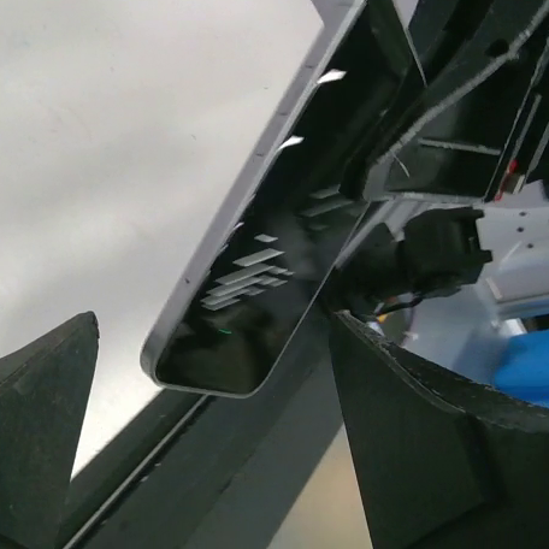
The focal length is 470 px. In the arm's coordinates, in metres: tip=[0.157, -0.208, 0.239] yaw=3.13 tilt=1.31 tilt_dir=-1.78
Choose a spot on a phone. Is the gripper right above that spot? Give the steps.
Phone: pixel (267, 254)
Where the gripper would land: (203, 326)
Offset right in the picture ≈ 0.017 m
Offset up in the picture ≈ 0.025 m
Picture right, in the arm's axes = (cos(yaw), sin(yaw)) = (cos(3.13), sin(3.13)) = (-1.000, 0.012)
Picture up, in the arm's axes = (-sin(yaw), cos(yaw)) = (-0.012, -1.000)
Move = offset right · picture right + offset up · picture up = 0.017 · (-1.000, 0.012) + 0.025 · (-0.012, -1.000) = (-0.017, -0.025) m
New position = tip + move = (0.157, -0.208) + (-0.017, -0.025) = (0.140, -0.233) m
Length of the move = √((-0.017)² + (-0.025)²) = 0.030 m
Lined up (within 0.02 m)? 0.030 ≥ 0.02, so no
